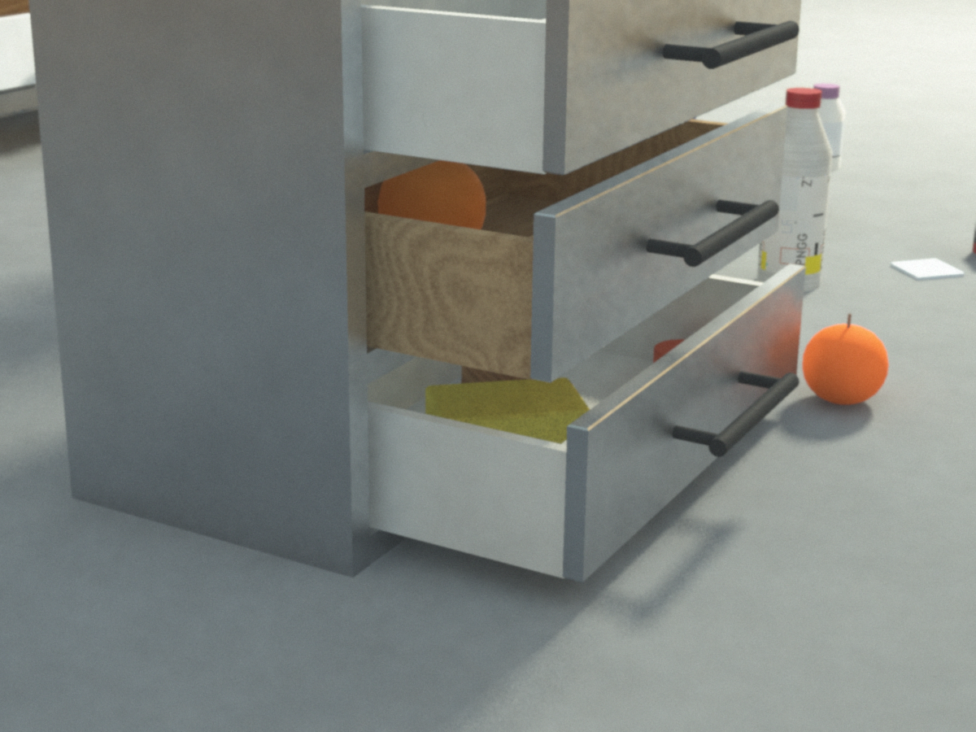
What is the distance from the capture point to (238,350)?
864mm

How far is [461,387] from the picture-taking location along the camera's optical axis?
39.82 inches

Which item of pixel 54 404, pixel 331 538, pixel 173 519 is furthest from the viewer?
pixel 54 404

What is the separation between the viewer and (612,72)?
0.791 m

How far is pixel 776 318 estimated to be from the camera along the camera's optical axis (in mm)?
1042

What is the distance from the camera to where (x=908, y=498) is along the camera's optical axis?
0.978 meters

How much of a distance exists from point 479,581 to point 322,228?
213 mm

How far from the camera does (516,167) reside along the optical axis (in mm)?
778

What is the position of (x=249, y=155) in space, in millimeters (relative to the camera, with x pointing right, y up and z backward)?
(-124, 109, -821)

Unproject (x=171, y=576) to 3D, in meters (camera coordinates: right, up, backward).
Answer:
(-0.175, -0.116, -0.872)

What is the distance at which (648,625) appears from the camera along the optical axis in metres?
0.826

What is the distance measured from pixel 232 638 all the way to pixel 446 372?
0.331 metres

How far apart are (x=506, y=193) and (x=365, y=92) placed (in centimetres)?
36.8

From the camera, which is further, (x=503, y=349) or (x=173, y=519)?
(x=173, y=519)

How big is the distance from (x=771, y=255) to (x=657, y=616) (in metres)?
0.609

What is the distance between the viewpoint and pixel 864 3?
3271mm

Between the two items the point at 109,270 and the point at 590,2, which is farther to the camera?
the point at 109,270
